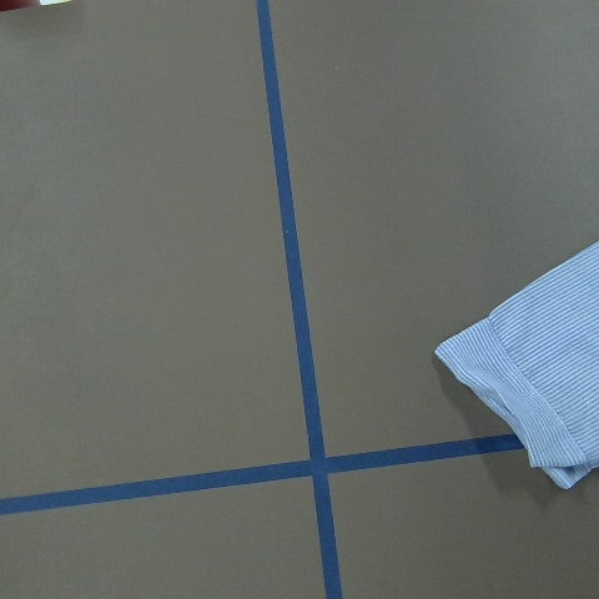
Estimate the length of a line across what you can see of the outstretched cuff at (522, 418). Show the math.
Physical size ≈ 11.3 cm
Endpoints: (459, 333), (571, 484)
Size in the image = √((571 − 459)² + (484 − 333)²) = 188 px
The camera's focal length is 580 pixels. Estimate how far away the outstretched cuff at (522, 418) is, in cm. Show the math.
Depth = focal length × physical size / size in the image = 580 × 11.3 / 188 = 34.9 cm
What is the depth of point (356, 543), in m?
0.363
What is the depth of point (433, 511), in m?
0.365
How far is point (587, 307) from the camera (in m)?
0.391
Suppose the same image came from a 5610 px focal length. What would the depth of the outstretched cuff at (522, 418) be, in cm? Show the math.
Depth = focal length × physical size / size in the image = 5610 × 11.3 / 188 = 337.2 cm
